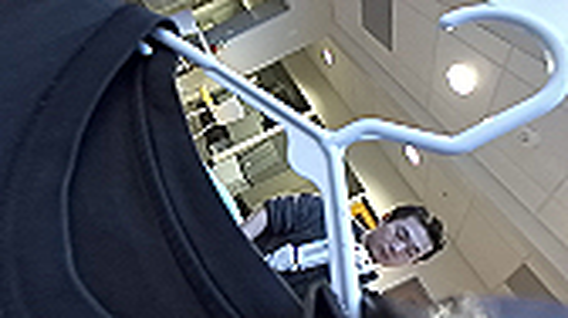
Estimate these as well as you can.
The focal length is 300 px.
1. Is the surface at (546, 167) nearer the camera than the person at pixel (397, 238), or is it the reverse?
person at pixel (397, 238)
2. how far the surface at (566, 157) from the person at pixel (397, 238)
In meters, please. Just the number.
1.40
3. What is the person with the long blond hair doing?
The person in view has short dark hair, not long blond hair, and seems to be facing toward the camera.
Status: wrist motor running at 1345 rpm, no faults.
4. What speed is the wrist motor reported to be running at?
1345 rpm
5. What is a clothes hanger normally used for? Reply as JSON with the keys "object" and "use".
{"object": "clothes hanger", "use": "hanging up clothes"}
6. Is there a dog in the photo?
No, there isn't.
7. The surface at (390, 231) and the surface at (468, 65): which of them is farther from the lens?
surface at (468, 65)
